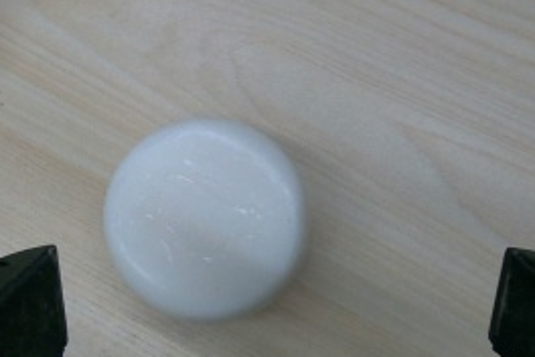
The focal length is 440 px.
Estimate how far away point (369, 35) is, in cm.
17.1
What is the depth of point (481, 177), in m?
0.16
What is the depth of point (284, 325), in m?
0.17
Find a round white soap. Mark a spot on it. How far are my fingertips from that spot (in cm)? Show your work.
Where the fingertips would meet: at (273, 258), depth ≈ 11.2 cm
Round white soap: at (205, 201), depth ≈ 13.7 cm
Ahead = object depth - fingertip depth = 13.7 - 11.2 = 2.5 cm
Right of the fingertips ≈ -1.9 cm
Down from the fingertips ≈ -1.6 cm
Straight-line distance = √(ahead² + right² + down²) = √(2.5² + (-1.9)² + (-1.6)²) = 3.5 cm
